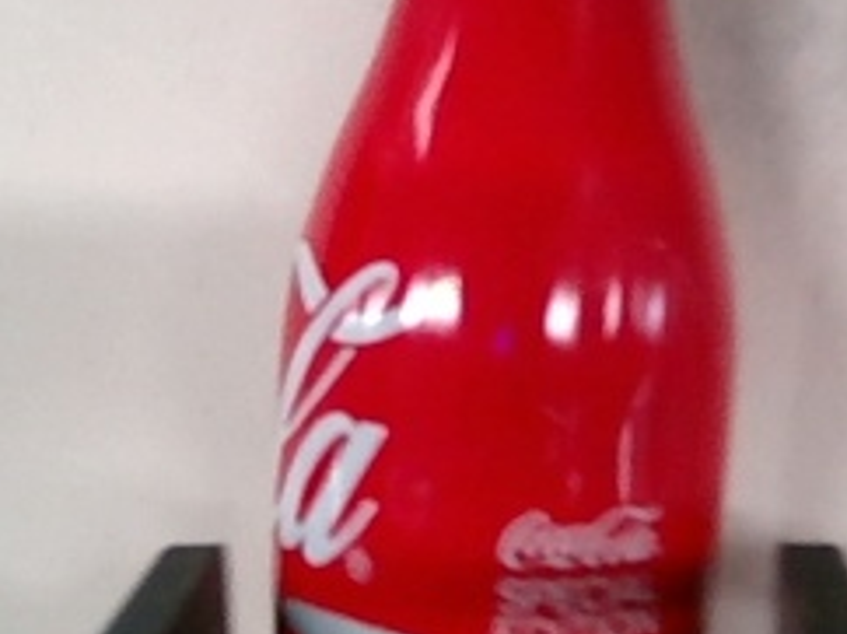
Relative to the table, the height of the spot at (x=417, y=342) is 5.2 centimetres.
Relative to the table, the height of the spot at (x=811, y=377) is 0.0 centimetres.
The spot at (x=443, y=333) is 5.2 centimetres above the table.
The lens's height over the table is 19.3 centimetres.
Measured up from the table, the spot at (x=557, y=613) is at 5.0 centimetres.
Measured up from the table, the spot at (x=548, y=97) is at 4.4 centimetres.
